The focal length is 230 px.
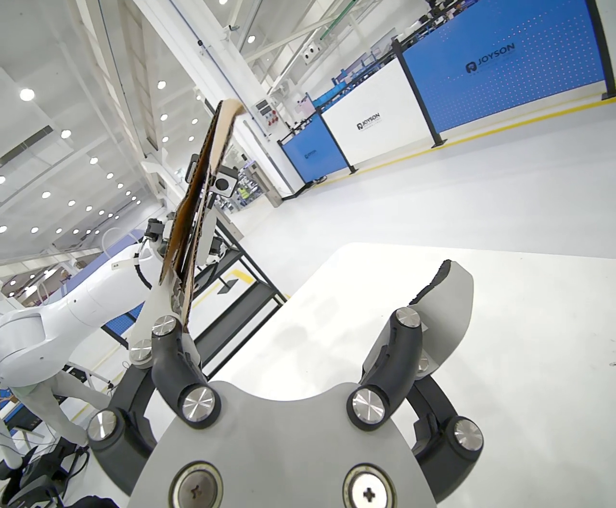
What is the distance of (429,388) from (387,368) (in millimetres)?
30

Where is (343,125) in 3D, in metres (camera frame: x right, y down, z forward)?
(0.785, -1.882, 3.309)

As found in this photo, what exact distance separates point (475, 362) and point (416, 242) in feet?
4.794

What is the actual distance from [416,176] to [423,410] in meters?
2.626

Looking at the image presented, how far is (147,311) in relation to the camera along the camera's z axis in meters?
0.099

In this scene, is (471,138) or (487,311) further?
(471,138)

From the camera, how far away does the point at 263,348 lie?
0.563 m

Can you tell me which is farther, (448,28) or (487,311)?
(448,28)

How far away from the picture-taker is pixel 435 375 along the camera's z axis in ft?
0.947

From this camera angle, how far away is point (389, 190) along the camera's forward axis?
2.403 m

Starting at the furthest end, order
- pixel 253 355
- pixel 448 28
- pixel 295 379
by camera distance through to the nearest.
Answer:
pixel 448 28
pixel 253 355
pixel 295 379

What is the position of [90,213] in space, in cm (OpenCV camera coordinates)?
(-451.5, -90.8, 520.6)

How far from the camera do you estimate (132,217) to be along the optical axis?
522.1 cm

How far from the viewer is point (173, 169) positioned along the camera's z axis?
207.63 inches

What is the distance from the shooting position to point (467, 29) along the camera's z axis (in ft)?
5.417

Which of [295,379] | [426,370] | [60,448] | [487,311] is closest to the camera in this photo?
[426,370]

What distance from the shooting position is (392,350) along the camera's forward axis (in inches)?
2.72

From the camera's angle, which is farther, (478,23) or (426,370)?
(478,23)

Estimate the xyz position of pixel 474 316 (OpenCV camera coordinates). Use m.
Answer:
(0.263, 0.090, 0.312)

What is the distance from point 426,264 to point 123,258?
52.4 centimetres

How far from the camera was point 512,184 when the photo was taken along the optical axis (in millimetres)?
1345

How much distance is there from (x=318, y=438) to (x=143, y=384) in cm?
6.1

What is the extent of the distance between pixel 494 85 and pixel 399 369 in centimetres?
286.2
